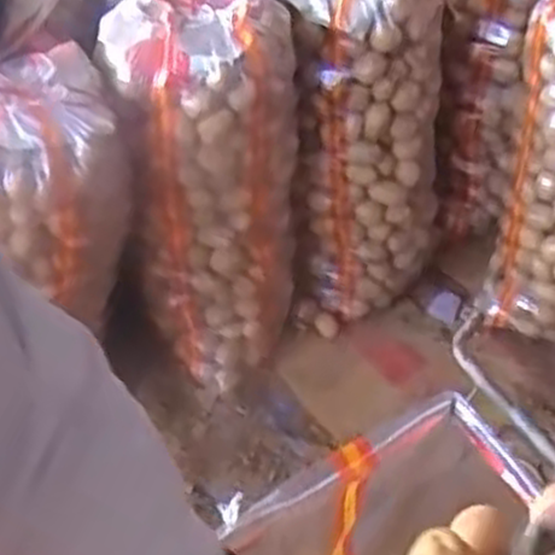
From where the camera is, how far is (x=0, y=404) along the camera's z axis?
1.008 ft

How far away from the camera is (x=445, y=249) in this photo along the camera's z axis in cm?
174.6

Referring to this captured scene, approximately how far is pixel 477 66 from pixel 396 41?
282 millimetres

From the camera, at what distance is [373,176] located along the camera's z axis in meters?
1.49

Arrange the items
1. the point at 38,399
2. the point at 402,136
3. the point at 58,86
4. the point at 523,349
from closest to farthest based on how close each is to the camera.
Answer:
the point at 38,399 → the point at 58,86 → the point at 402,136 → the point at 523,349

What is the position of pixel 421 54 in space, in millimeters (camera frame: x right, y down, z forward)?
(220, -340, 1388)

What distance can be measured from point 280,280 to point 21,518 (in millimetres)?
1277

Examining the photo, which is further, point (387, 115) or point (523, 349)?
point (523, 349)

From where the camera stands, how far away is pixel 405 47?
4.421 ft

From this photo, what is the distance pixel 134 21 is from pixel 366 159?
44.3 cm

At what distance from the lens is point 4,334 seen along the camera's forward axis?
309 mm

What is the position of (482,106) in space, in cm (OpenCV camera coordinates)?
(35.9, -30.0, 160.1)

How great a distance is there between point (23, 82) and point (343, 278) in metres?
0.67

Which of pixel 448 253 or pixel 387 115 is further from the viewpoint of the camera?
pixel 448 253

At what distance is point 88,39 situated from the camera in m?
1.37

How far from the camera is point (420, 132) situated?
1.47 m

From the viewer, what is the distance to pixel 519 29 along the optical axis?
4.879 feet

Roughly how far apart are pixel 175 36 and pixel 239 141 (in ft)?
0.57

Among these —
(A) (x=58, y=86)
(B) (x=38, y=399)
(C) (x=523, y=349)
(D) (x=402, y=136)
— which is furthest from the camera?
(C) (x=523, y=349)

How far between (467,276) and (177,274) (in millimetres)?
571

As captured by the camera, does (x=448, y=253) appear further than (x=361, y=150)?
Yes

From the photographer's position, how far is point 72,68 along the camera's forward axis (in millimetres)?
1210

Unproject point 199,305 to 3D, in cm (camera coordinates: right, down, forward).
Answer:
(-12.6, 4.5, 148.8)
